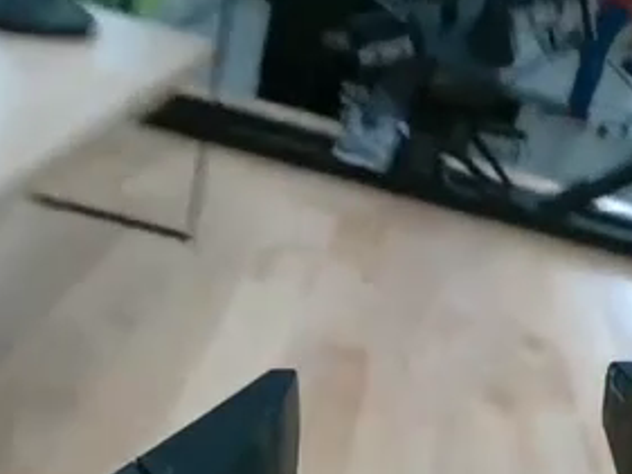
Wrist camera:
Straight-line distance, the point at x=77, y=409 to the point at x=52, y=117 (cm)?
A straight line from the point at x=77, y=409 to the point at x=52, y=117 would be 14.8 centimeters long.
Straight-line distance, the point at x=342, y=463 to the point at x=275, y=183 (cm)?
A straight line from the point at x=342, y=463 to the point at x=275, y=183 would be 35.3 centimeters long.
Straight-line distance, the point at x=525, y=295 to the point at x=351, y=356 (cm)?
A straight line from the point at x=525, y=295 to the point at x=351, y=356 would be 19.7 centimeters long.
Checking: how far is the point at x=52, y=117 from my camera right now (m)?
The point at x=52, y=117 has a depth from the camera of 0.304 meters.
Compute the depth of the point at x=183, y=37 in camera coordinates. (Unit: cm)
The point at x=183, y=37 appears at a camera distance of 47.2 centimeters.
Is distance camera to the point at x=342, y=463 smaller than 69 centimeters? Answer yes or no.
Yes.
